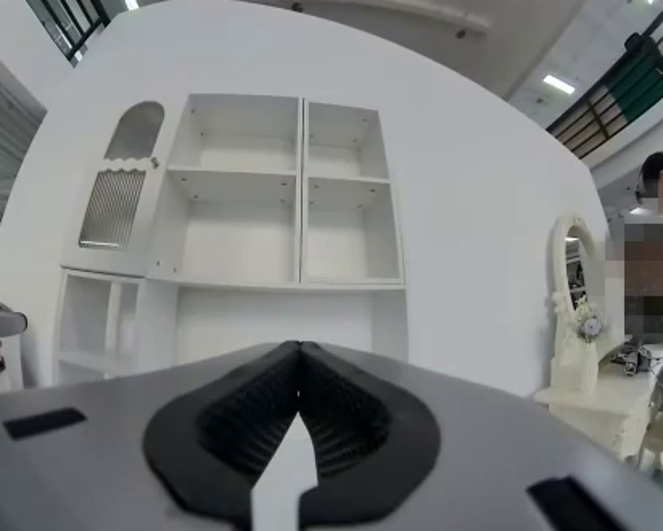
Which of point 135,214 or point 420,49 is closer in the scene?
point 135,214

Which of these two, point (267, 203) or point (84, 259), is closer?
point (84, 259)

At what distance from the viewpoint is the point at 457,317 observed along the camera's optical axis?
897 millimetres

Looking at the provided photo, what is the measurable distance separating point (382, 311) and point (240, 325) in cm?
47.9

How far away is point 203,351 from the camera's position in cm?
76.5

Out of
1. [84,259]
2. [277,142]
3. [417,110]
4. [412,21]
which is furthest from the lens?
[412,21]

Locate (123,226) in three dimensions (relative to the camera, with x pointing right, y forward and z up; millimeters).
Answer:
(-559, 514, 89)

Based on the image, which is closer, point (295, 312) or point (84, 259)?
point (84, 259)

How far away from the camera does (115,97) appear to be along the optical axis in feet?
2.566

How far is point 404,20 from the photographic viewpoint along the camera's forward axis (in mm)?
2978

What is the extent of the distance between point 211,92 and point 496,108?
5.425ft

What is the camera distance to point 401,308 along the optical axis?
68.1 cm

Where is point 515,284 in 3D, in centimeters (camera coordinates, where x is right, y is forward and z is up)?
(82.3, 98.0, -10.4)

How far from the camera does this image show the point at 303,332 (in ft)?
2.763

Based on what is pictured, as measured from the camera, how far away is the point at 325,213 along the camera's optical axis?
91.0 centimetres

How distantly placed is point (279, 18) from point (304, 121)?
1290mm

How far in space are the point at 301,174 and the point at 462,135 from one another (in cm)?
98.2

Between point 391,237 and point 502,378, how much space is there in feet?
2.627

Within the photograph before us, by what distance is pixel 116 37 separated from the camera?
83.7cm

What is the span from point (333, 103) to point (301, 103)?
11.4 centimetres

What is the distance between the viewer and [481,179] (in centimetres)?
105.1

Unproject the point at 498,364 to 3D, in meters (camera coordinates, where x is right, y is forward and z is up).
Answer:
(0.683, 0.902, -0.420)

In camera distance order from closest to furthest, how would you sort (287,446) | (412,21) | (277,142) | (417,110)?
(287,446), (277,142), (417,110), (412,21)
